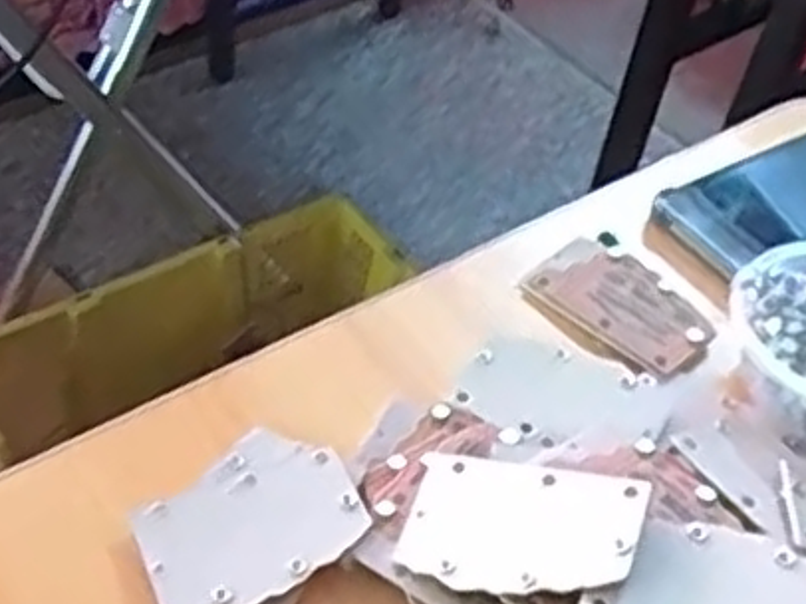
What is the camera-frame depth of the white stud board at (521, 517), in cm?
42.5
